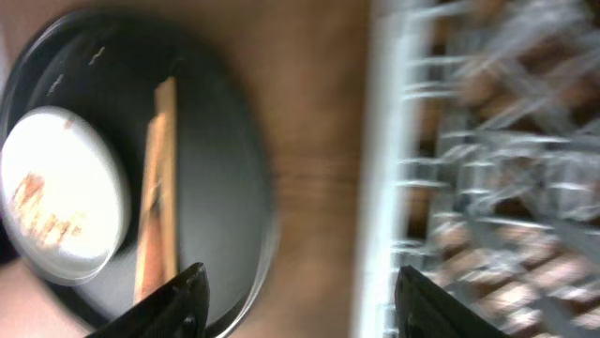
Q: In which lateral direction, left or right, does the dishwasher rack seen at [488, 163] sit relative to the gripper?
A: right
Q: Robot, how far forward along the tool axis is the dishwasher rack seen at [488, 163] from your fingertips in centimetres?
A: 11
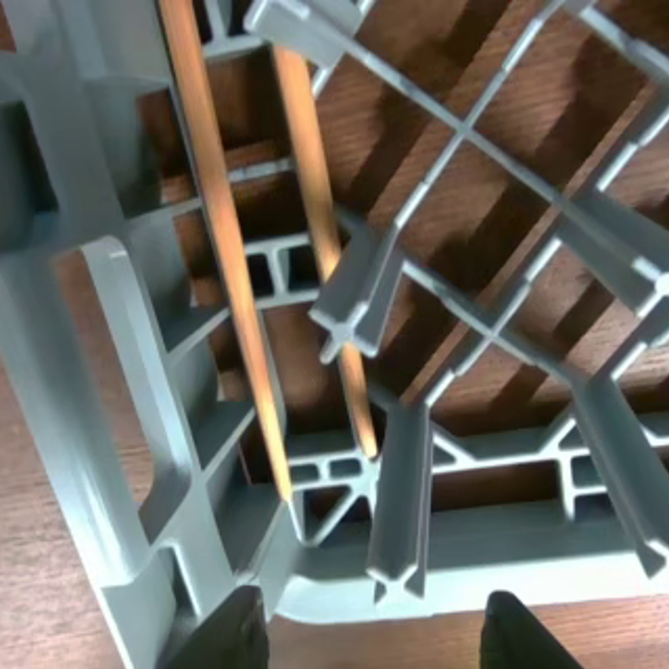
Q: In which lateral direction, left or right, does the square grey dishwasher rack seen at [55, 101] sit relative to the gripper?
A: left
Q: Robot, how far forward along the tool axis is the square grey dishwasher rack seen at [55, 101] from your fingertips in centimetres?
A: 6
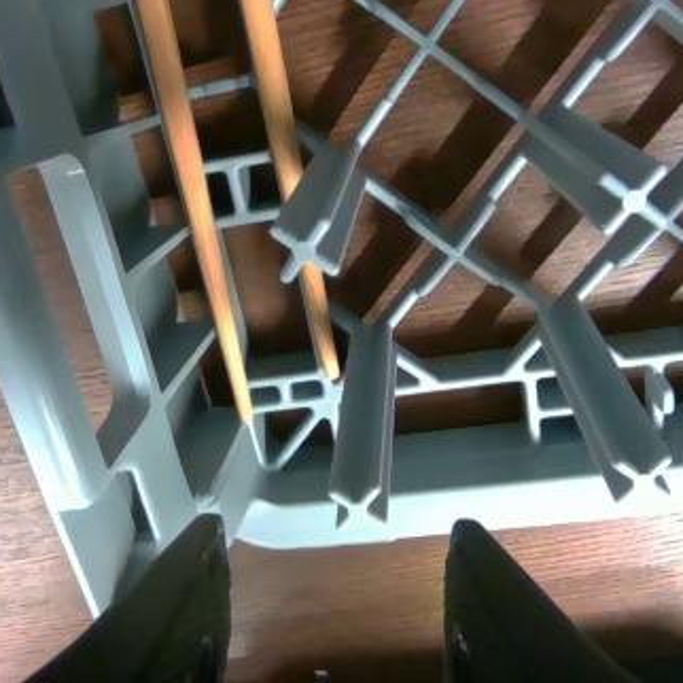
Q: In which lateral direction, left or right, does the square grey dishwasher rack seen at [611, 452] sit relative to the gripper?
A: right
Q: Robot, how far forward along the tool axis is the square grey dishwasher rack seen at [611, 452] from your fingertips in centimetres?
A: 3
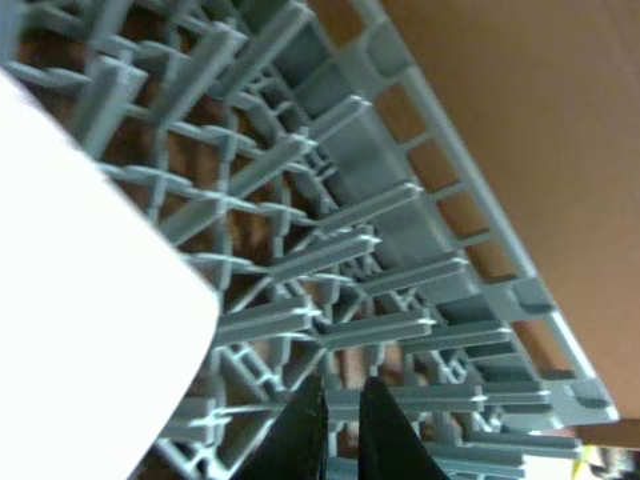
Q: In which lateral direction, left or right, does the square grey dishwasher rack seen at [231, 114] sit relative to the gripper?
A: left
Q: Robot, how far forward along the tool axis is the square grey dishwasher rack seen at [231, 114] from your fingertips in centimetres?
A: 21
